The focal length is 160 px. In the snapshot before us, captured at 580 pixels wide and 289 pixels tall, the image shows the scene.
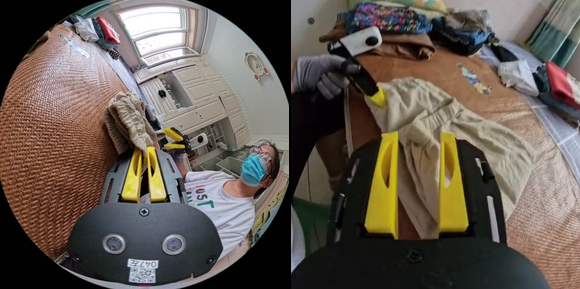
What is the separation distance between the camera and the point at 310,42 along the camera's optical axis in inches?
32.28

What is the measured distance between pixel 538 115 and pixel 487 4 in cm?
132.5

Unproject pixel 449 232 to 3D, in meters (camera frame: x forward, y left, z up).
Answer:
(0.063, -0.006, -0.038)

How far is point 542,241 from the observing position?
1.114 ft

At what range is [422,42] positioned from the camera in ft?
1.96

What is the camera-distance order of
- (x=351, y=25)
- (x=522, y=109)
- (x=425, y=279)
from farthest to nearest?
(x=522, y=109) → (x=351, y=25) → (x=425, y=279)

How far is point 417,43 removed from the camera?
1.936ft

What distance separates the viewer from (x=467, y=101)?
56.0cm

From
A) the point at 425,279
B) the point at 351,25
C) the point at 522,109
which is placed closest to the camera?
the point at 425,279

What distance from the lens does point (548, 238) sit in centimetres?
35.0

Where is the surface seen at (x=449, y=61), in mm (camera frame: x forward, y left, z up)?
(701, -73, 398)

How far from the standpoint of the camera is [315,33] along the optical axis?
2.596 ft

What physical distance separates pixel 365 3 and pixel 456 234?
1007 mm

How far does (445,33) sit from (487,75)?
12.99 inches

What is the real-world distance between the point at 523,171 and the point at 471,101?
0.32 m

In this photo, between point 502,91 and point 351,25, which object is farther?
point 502,91

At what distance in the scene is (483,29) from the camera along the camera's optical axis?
2.439ft

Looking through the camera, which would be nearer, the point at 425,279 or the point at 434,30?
the point at 425,279

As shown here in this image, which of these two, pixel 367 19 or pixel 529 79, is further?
pixel 529 79

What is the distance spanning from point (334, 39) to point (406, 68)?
36.9cm

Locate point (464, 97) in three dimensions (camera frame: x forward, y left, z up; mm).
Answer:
(567, -106, 172)

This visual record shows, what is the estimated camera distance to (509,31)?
4.943 feet

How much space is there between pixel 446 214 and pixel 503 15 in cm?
203.9
